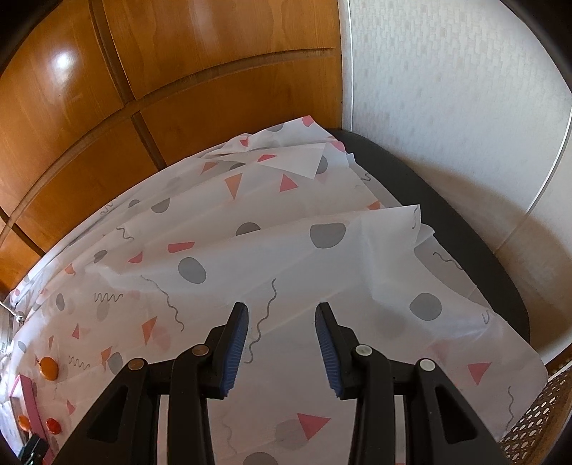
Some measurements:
- For this image, is the camera closer to the spot at pixel (94, 272) or not, when compared with the spot at pixel (437, 285)? (Y/N)
- N
- Tell me the distance from the camera to the spot at pixel (107, 176).
- 0.289 meters
- So how far away from us is the spot at pixel (315, 427) in this picture?
- 0.140 meters
- What depth does the camera see the spot at pixel (179, 214) at?
- 0.271 meters
- Find the distance between the spot at pixel (107, 176) and the spot at pixel (411, 287).
- 0.476 meters
- Is the camera more than 0.06 meters away from the spot at pixel (294, 414)? (Y/N)
- Y
